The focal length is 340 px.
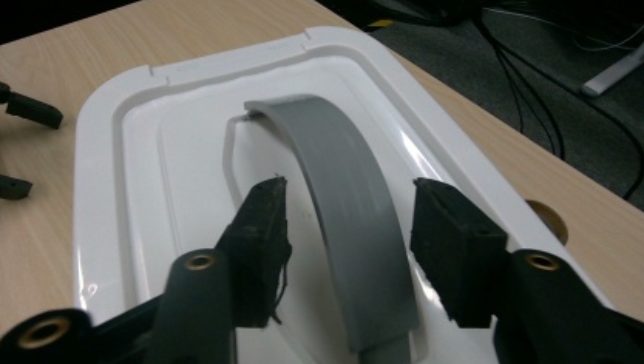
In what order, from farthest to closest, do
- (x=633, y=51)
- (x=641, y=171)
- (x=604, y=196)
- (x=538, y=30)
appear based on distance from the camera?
1. (x=538, y=30)
2. (x=633, y=51)
3. (x=641, y=171)
4. (x=604, y=196)

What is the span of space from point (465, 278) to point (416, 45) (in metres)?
1.597

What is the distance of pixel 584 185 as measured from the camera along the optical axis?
30.9 cm

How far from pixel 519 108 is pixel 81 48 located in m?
1.370

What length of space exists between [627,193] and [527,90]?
0.513 meters

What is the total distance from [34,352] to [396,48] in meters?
1.592

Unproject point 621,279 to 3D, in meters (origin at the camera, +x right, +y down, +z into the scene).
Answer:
(0.233, 0.076, 0.259)

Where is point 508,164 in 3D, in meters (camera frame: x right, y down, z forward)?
(0.180, -0.017, 0.321)

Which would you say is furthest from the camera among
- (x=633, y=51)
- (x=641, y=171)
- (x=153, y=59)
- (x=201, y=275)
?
(x=633, y=51)

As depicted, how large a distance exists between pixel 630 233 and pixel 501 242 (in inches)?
12.24

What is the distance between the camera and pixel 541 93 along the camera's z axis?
1331 mm

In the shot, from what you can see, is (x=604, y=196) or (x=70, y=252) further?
(x=604, y=196)

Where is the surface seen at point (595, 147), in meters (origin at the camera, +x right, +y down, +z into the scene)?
(0.964, -0.122, 1.173)

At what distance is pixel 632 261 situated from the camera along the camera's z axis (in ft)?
0.879

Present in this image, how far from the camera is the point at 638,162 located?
3.725ft

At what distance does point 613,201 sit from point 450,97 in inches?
7.05

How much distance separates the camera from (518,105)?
1287 mm

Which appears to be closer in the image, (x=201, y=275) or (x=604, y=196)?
(x=201, y=275)

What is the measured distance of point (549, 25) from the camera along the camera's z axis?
1607 millimetres

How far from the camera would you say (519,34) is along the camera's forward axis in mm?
1558

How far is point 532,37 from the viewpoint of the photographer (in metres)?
1.544

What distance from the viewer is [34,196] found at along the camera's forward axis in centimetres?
29.0
